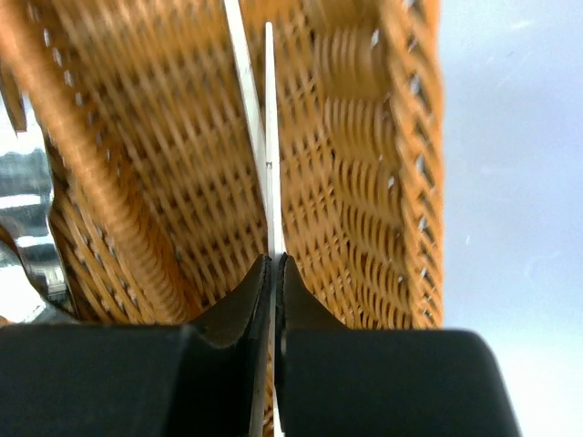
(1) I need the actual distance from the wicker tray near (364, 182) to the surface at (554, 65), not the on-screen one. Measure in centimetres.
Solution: 8.9
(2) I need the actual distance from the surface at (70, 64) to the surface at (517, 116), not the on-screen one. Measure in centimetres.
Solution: 18.3
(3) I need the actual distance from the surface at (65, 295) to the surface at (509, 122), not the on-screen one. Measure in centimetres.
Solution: 20.9
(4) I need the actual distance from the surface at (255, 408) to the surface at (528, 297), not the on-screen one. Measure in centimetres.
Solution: 19.4
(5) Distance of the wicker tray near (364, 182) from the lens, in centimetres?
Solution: 15.0
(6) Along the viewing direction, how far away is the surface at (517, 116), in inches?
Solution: 6.5
